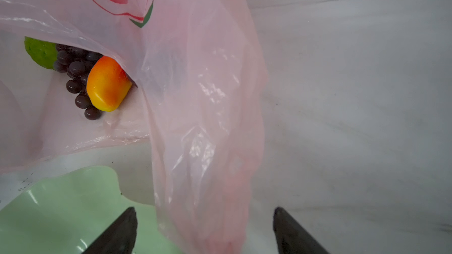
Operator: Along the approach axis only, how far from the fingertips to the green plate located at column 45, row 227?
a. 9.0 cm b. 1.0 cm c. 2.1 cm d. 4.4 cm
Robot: d
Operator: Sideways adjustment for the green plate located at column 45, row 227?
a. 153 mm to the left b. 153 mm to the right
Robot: a
